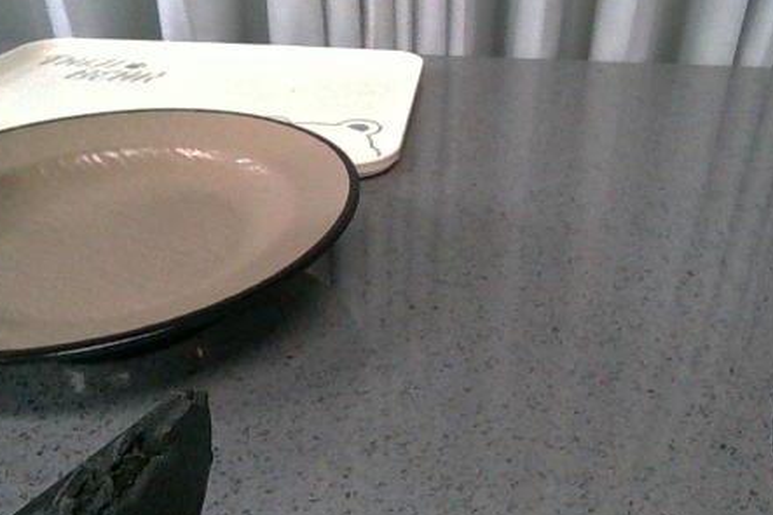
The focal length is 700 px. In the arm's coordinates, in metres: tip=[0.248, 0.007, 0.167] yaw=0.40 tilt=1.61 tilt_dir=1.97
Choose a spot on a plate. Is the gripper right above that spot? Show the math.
Plate: at (89, 236)
Spot straight below the gripper: below the image
Offset right in the image ≈ -0.170 m
Offset up in the image ≈ 0.219 m
Image right, in the arm's axes = (cos(yaw), sin(yaw)) = (cos(0.40), sin(0.40)) = (0.921, 0.389)
Image up, in the arm's axes = (-sin(yaw), cos(yaw)) = (-0.389, 0.921)
Move = offset right · image right + offset up · image up = -0.170 · (0.921, 0.389) + 0.219 · (-0.389, 0.921) = (-0.242, 0.136) m
New position = tip + move = (0.248, 0.007) + (-0.242, 0.136) = (0.006, 0.143) m
Distance to move = √((-0.242)² + 0.136²) = 0.278 m
Lined up (within 0.02 m)? 0.278 ≥ 0.02, so no
